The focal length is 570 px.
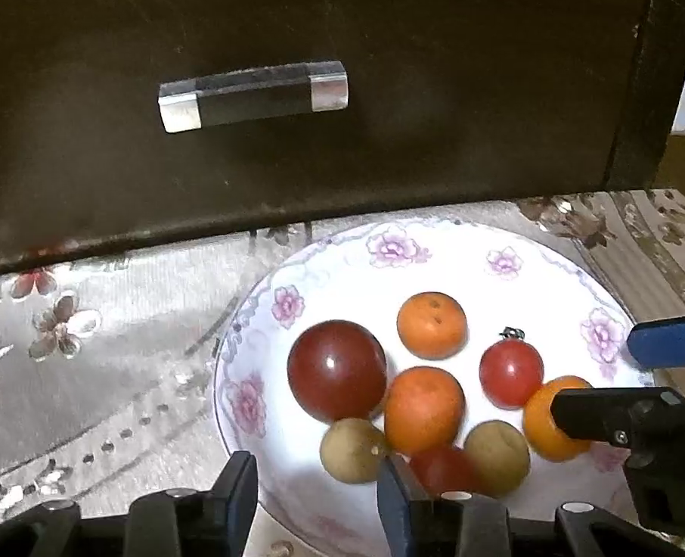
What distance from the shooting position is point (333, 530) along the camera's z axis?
179 millimetres

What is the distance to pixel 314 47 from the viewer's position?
0.262 m

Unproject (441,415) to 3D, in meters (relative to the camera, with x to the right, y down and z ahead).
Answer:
(0.036, 0.049, 0.198)

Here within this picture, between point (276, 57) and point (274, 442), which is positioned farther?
point (276, 57)

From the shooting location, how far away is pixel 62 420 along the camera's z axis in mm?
235

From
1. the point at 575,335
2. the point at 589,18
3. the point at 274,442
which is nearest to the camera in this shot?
the point at 274,442

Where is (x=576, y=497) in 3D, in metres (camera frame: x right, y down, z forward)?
(0.090, 0.081, 0.190)

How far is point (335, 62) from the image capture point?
0.266 meters

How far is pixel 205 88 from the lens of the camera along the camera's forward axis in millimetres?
249

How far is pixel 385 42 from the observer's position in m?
0.266

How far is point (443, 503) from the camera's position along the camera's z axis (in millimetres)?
106

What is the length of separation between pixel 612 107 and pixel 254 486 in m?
0.308

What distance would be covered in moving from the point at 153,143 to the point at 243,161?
0.049m

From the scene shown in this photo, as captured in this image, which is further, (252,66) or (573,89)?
(573,89)

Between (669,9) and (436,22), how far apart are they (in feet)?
0.492

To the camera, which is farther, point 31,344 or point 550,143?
point 550,143

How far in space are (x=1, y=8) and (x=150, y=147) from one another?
110 mm

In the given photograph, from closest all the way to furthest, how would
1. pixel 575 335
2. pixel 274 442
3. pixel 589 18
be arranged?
pixel 274 442 → pixel 575 335 → pixel 589 18

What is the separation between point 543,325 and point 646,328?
2.74 inches

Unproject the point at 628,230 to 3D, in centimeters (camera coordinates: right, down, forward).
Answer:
(18.5, -3.5, 33.2)

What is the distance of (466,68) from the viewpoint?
0.283 metres

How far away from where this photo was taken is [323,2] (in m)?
0.247

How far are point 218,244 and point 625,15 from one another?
27.4 cm
